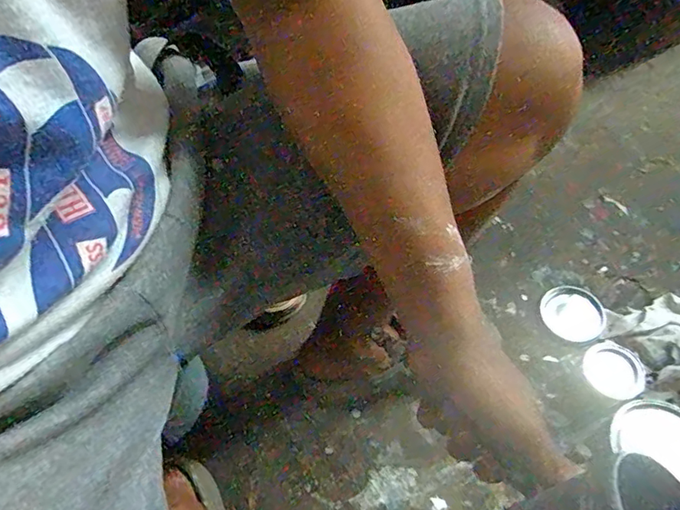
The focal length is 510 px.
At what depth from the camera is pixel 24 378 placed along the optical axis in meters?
0.285

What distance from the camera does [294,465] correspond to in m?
0.659

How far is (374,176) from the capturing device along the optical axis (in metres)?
0.323

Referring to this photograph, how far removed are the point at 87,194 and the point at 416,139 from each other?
194mm

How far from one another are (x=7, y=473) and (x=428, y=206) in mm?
291

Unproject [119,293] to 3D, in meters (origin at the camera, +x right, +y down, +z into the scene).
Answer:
(-0.132, 0.023, 0.308)

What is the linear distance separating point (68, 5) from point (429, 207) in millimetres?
217

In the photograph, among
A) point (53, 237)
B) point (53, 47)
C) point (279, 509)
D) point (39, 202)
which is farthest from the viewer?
point (279, 509)

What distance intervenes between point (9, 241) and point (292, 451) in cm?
51.0

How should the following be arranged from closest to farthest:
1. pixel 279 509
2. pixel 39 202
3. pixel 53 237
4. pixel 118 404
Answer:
1. pixel 39 202
2. pixel 53 237
3. pixel 118 404
4. pixel 279 509

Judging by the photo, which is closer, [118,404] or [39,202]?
[39,202]

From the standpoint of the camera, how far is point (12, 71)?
206 millimetres

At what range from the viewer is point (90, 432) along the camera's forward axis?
1.076 feet

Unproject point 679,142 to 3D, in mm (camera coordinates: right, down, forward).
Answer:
(685, -226, 1033)

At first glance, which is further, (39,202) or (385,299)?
(385,299)

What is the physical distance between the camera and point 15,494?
0.286 meters

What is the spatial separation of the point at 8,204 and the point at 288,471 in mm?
523

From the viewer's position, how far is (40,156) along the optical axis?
0.777 ft

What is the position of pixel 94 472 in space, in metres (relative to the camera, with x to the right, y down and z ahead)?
(-0.149, 0.131, 0.310)

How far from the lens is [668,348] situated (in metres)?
0.701

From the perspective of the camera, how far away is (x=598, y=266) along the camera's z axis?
81.9cm

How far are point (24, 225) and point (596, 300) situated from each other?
0.747 metres

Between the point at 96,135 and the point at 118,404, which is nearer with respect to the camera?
the point at 96,135
